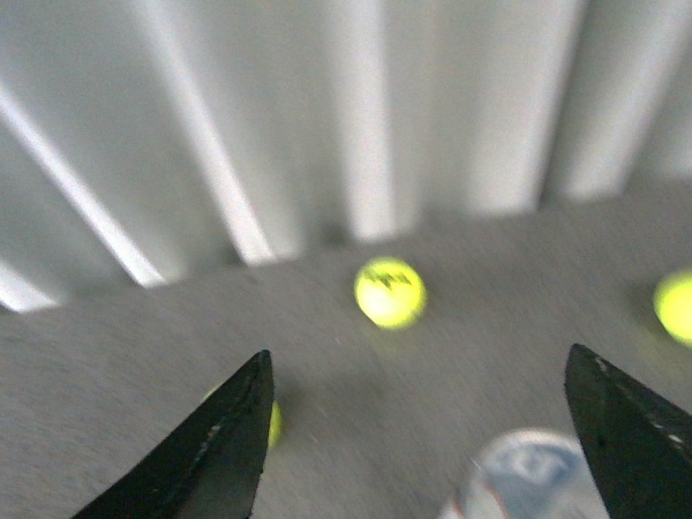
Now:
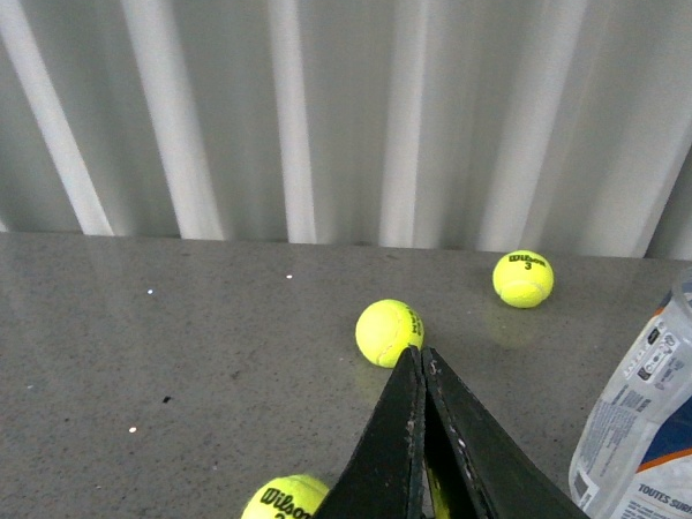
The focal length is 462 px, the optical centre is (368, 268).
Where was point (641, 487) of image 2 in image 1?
out of view
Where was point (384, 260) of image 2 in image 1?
[246, 288]
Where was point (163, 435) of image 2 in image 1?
out of view
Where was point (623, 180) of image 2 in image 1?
[496, 141]
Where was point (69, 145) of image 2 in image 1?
out of view
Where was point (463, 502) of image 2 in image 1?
on the gripper
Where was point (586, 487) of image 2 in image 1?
out of view
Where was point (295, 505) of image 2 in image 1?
out of view
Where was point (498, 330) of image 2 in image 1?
[372, 362]
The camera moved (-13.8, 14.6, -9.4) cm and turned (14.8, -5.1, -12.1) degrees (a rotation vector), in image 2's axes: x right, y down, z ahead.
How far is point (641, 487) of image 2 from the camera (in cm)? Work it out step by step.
Match in image 1: out of view, so can't triangulate
Depth by eye ≈ 28.3 cm
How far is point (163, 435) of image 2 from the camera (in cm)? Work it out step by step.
Match in image 1: out of view, so can't triangulate
Depth by eye ≈ 38.9 cm
